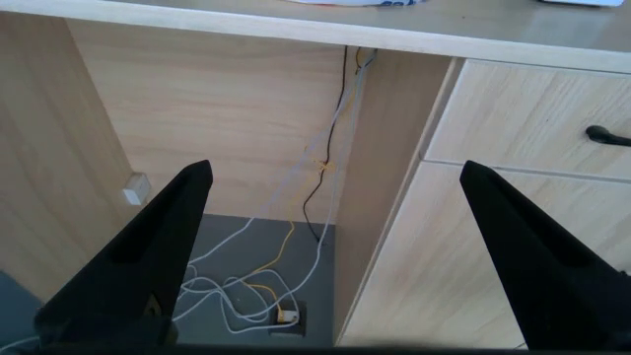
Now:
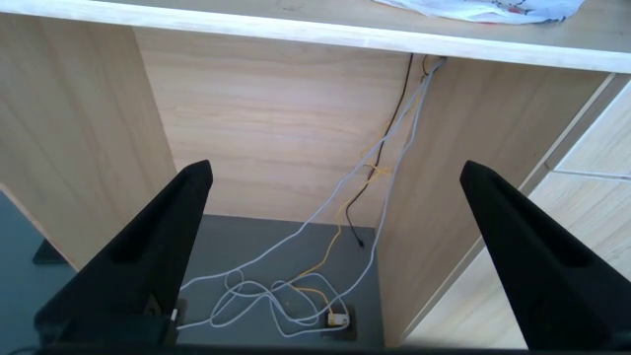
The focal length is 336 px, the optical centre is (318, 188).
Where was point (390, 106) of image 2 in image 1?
[333, 100]
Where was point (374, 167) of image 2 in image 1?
[320, 162]
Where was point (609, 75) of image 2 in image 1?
[452, 60]
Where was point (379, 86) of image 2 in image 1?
[319, 80]
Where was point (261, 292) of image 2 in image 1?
[212, 288]
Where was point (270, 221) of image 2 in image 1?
[229, 217]
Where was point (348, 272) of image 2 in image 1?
[303, 269]
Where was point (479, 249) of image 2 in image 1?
[382, 244]
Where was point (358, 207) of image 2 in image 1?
[315, 203]
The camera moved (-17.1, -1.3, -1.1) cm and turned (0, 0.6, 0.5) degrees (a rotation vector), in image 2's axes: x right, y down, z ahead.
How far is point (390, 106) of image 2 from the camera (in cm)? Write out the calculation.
In image 1: (333, 100)
Lens distortion: small
Corrected for the turn = (333, 100) rotated by (0, -0.6, -0.5) degrees = (329, 100)
Disparity in x = 329 − 390 = -61 px
Pixels from centre = 329 − 318 = 11 px
Depth = (focal length × move right − pixels from centre × move ahead) / disparity = (336 × (-17.1) − 11 × (-1.1)) / (-61) = (-5745.6 − (-12.1)) / (-61) = -5733.5 / (-61) = 94.0 cm
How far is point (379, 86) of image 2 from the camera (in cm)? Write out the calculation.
In image 1: (319, 80)
Lens distortion: small
Corrected for the turn = (319, 80) rotated by (0, -0.6, -0.5) degrees = (315, 80)
Disparity in x = 315 − 379 = -64 px
Pixels from centre = 315 − 318 = -3 px
Depth = (focal length × move right − pixels from centre × move ahead) / disparity = (336 × (-17.1) − (-3) × (-1.1)) / (-64) = (-5745.6 − 3.3) / (-64) = -5748.9 / (-64) = 89.8 cm
